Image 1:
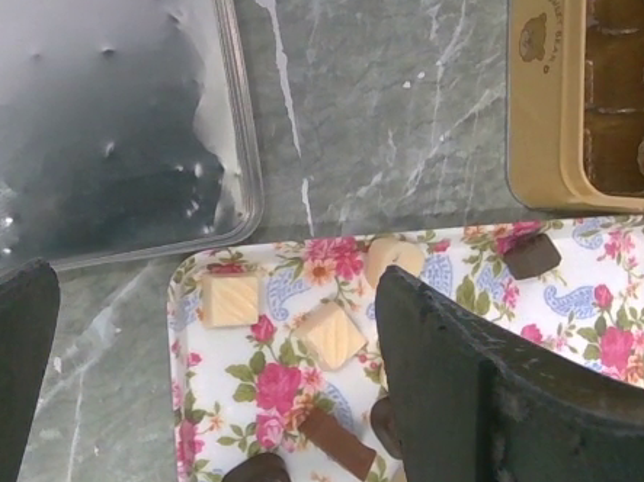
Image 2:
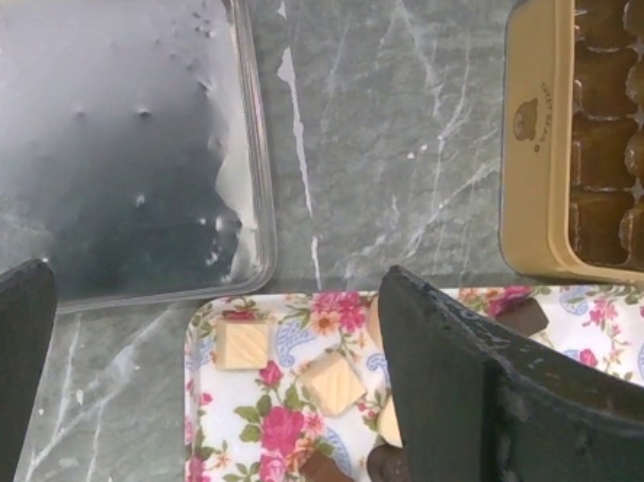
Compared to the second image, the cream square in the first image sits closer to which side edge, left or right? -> left
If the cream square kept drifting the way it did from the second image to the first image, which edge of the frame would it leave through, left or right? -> left
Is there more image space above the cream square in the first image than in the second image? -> no
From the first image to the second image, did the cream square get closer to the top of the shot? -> no
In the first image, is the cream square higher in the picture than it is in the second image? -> yes
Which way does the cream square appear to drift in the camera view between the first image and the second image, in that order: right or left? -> right
